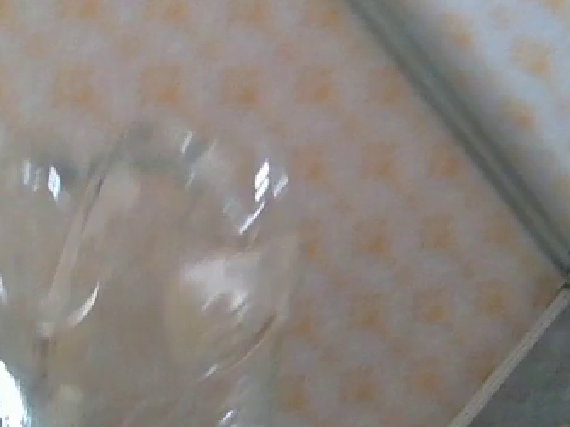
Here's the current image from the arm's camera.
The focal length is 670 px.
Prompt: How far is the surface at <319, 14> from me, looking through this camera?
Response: Close to 32.3 in.

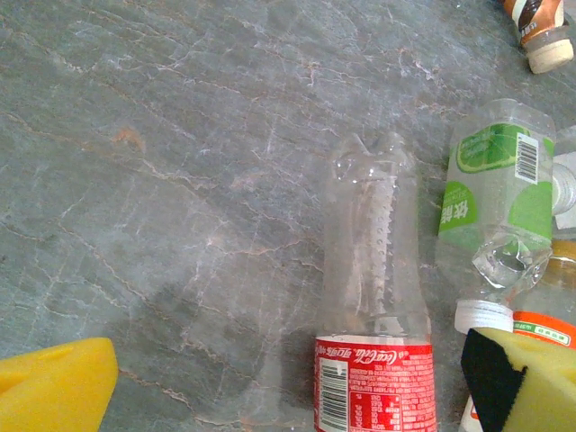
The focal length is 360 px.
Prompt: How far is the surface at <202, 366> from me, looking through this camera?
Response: Close to 7.7 in.

